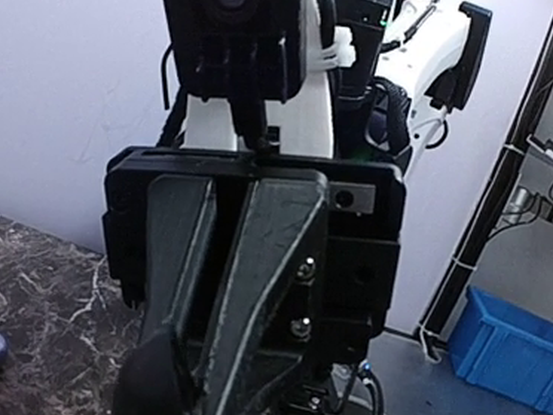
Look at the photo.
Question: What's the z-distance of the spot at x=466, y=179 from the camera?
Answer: I'd estimate 77.4 cm.

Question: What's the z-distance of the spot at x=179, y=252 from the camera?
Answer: I'd estimate 12.8 cm.

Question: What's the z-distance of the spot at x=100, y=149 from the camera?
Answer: I'd estimate 72.5 cm.

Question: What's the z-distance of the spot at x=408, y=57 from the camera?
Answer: I'd estimate 36.1 cm.

